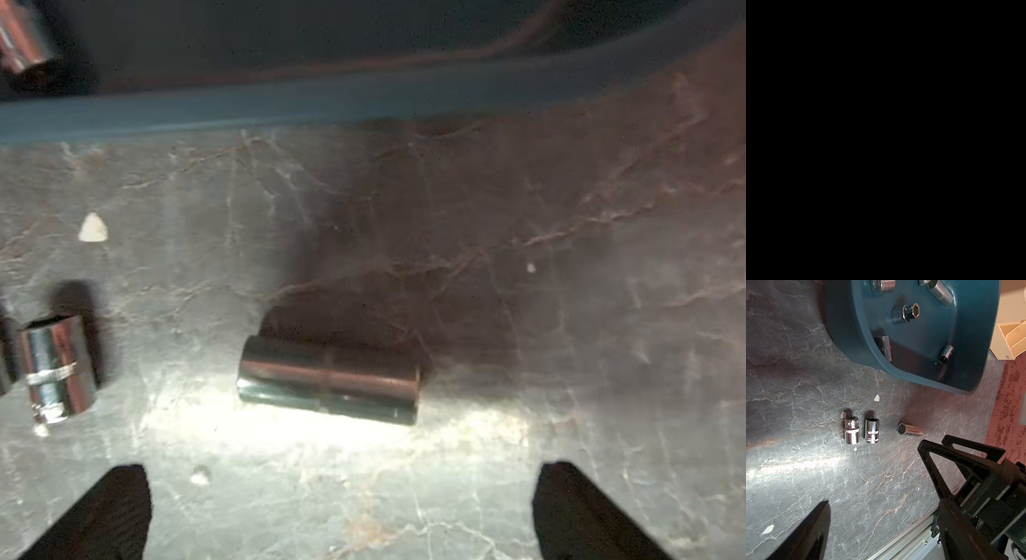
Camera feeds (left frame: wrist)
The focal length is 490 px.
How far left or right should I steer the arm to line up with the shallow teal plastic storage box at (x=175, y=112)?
2.3 centimeters left
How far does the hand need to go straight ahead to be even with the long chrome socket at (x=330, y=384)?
roughly 3.7 centimeters
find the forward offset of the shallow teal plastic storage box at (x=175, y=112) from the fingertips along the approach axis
roughly 0.6 centimeters
